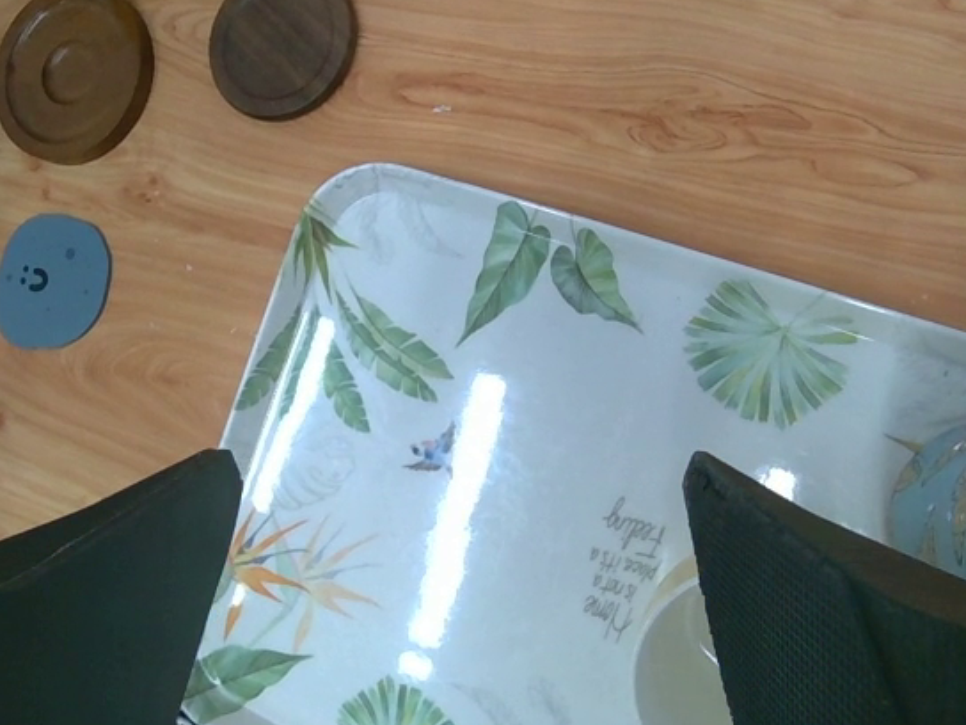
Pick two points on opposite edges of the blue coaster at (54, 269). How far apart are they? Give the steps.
True size: about 8.0 cm
Opposite edges: (35, 347), (67, 218)
Size in the image = sqrt((67 - 35)^2 + (347 - 218)^2) = 133 px
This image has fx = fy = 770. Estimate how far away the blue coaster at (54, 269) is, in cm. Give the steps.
Distance from the camera = focal length * true size / size in the image = 770 * 8.0 / 133 = 46.3 cm
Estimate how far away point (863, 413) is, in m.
0.330
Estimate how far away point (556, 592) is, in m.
0.360
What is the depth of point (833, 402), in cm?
33.4
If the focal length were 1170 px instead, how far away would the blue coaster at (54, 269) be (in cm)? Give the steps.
Distance from the camera = focal length * true size / size in the image = 1170 * 8.0 / 133 = 70.4 cm
